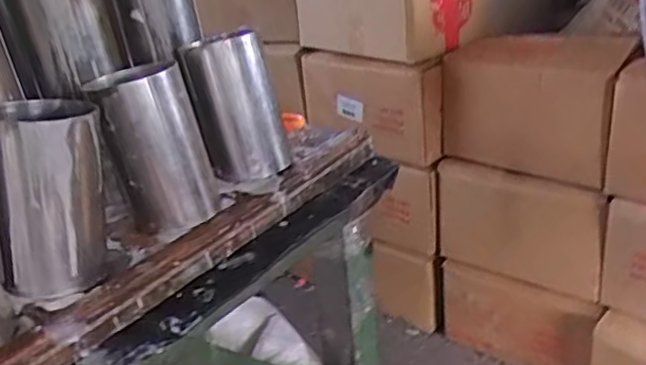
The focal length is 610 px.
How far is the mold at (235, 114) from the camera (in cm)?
56.6
